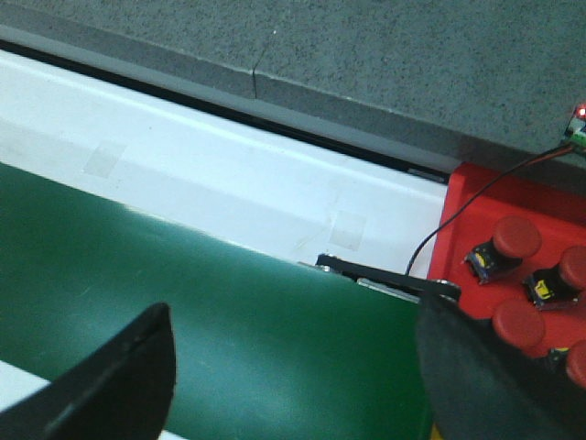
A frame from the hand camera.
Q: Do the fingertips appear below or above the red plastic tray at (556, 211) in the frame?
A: below
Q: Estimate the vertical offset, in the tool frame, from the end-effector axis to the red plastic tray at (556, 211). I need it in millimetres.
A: 91 mm down
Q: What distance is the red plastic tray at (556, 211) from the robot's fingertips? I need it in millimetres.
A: 431 mm
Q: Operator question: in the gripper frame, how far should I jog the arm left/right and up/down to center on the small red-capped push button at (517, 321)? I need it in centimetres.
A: 16.8 cm to the right, then 13.0 cm down
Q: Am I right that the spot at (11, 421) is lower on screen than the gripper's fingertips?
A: yes
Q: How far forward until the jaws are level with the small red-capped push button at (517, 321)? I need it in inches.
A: 7.8 in
